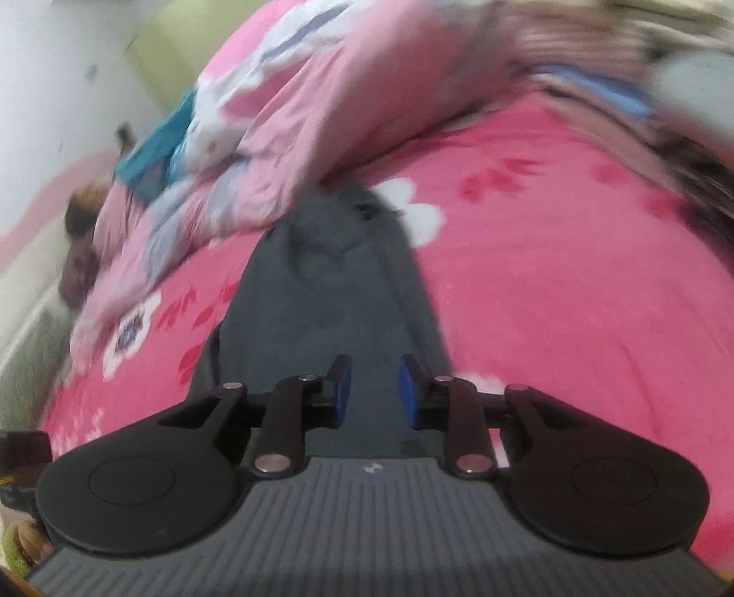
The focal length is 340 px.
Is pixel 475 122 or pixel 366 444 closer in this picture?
pixel 366 444

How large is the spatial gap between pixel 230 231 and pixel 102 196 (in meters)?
0.83

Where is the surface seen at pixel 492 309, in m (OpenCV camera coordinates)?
(0.096, 0.020, 0.263)

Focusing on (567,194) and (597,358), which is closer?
(597,358)

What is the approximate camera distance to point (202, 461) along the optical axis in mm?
53

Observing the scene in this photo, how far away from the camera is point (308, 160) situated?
0.52 meters

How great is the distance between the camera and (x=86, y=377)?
2.022 feet

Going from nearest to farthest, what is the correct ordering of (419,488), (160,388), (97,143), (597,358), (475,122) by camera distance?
(419,488), (597,358), (160,388), (475,122), (97,143)

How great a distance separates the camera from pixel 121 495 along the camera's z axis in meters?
0.04

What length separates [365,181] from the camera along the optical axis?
550mm

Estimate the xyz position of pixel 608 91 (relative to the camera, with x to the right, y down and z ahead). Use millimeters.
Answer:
(251, -204, 255)

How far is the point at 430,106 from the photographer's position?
1.750 ft

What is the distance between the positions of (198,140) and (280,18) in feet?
1.16

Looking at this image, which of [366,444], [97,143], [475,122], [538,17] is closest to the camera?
[366,444]

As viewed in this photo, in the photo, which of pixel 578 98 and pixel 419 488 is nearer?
pixel 419 488

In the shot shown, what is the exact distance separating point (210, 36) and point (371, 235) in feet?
6.99

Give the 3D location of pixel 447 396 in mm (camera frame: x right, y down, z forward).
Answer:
(20, 30, 87)

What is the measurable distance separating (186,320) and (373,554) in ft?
1.93

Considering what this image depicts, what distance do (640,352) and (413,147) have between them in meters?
0.49

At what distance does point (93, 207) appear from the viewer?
984mm

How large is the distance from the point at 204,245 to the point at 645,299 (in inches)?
32.87

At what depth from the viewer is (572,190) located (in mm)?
316

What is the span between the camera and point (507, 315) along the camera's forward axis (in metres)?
0.25
